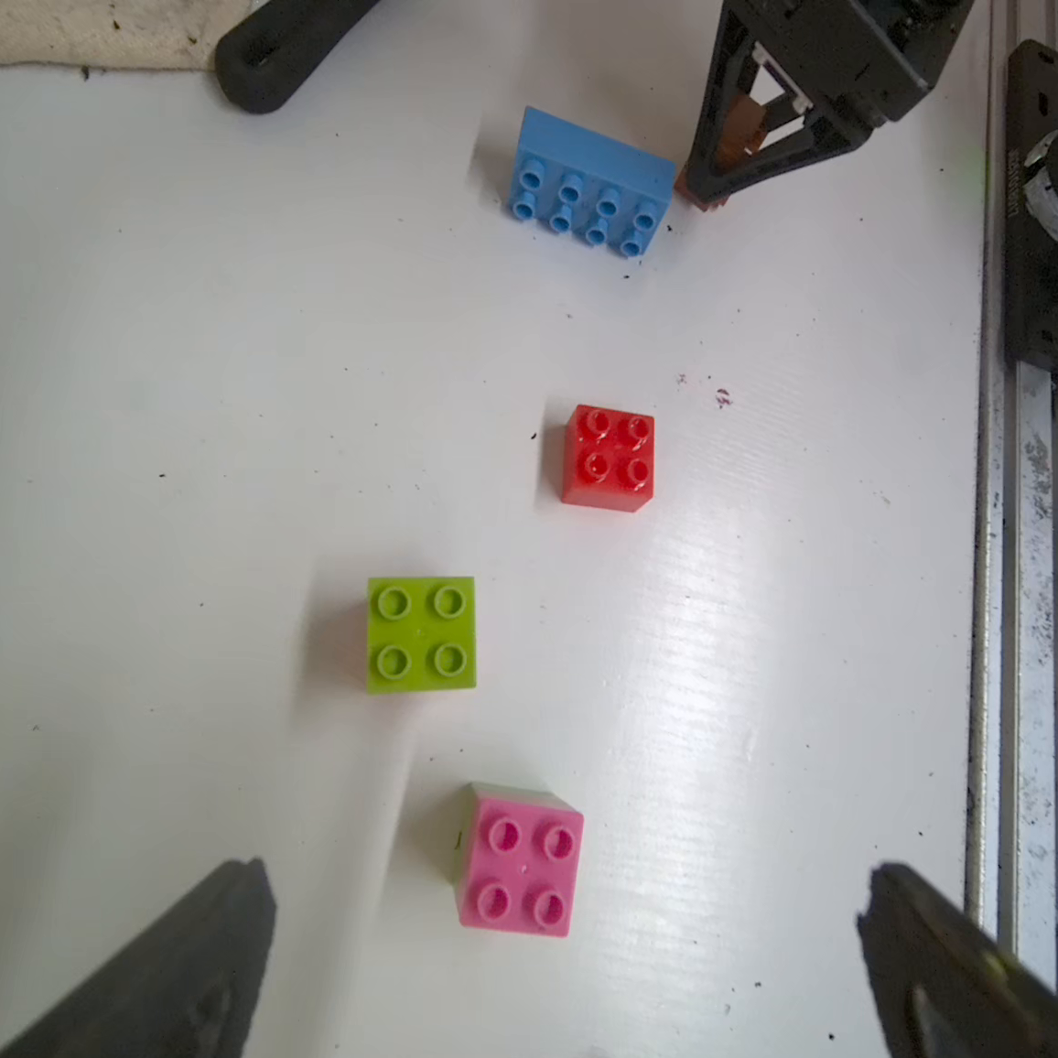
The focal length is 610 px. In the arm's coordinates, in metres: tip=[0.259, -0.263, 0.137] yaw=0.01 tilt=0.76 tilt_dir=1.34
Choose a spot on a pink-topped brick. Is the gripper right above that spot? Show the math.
Pink-topped brick: pixel (524, 860)
Where the gripper would land: (499, 817)
Gap right in the picture ≈ 0.008 m
Gap up in the picture ≈ -0.012 m
Picture right, in the arm's axes = (cos(yaw), sin(yaw)) = (cos(0.01), sin(0.01)) = (1.000, 0.010)
Picture up, in the arm's axes = (-sin(yaw), cos(yaw)) = (-0.010, 1.000)
Move = gap right · picture right + gap up · picture up = 0.008 · (1.000, 0.010) + (-0.012) · (-0.010, 1.000) = (0.008, -0.012) m
New position = tip + move = (0.259, -0.263) + (0.008, -0.012) = (0.267, -0.275) m
Length of the move = √(0.008² + (-0.012)²) = 0.014 m
Lined up (within 0.02 m)? 0.014 < 0.02, so yes
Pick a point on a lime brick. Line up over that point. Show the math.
Lime brick: pixel (421, 636)
Where the gripper would land: (499, 817)
Gap right in the picture ≈ -0.025 m
Gap up in the picture ≈ 0.047 m
Picture right, in the arm's axes = (cos(yaw), sin(yaw)) = (cos(0.01), sin(0.01)) = (1.000, 0.010)
Picture up, in the arm's axes = (-sin(yaw), cos(yaw)) = (-0.010, 1.000)
Move = gap right · picture right + gap up · picture up = -0.025 · (1.000, 0.010) + 0.047 · (-0.010, 1.000) = (-0.025, 0.047) m
New position = tip + move = (0.259, -0.263) + (-0.025, 0.047) = (0.234, -0.216) m
Length of the move = √((-0.025)² + 0.047²) = 0.053 m
Already lined up (within 0.02 m)? 0.053 ≥ 0.02, so no
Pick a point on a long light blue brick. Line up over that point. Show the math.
Long light blue brick: pixel (588, 186)
Where the gripper would land: (499, 817)
Gap right in the picture ≈ 0.031 m
Gap up in the picture ≈ 0.217 m
Picture right, in the arm's axes = (cos(yaw), sin(yaw)) = (cos(0.01), sin(0.01)) = (1.000, 0.010)
Picture up, in the arm's axes = (-sin(yaw), cos(yaw)) = (-0.010, 1.000)
Move = gap right · picture right + gap up · picture up = 0.031 · (1.000, 0.010) + 0.217 · (-0.010, 1.000) = (0.029, 0.217) m
New position = tip + move = (0.259, -0.263) + (0.029, 0.217) = (0.288, -0.046) m
Length of the move = √(0.029² + 0.217²) = 0.219 m
Already lined up (within 0.02 m)? 0.219 ≥ 0.02, so no
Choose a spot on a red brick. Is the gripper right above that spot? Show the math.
Red brick: pixel (609, 458)
Where the gripper would land: (499, 817)
Gap right in the picture ≈ 0.040 m
Gap up in the picture ≈ 0.113 m
Picture right, in the arm's axes = (cos(yaw), sin(yaw)) = (cos(0.01), sin(0.01)) = (1.000, 0.010)
Picture up, in the arm's axes = (-sin(yaw), cos(yaw)) = (-0.010, 1.000)
Move = gap right · picture right + gap up · picture up = 0.040 · (1.000, 0.010) + 0.113 · (-0.010, 1.000) = (0.039, 0.113) m
New position = tip + move = (0.259, -0.263) + (0.039, 0.113) = (0.298, -0.150) m
Length of the move = √(0.039² + 0.113²) = 0.120 m
Lined up (within 0.02 m)? 0.120 ≥ 0.02, so no
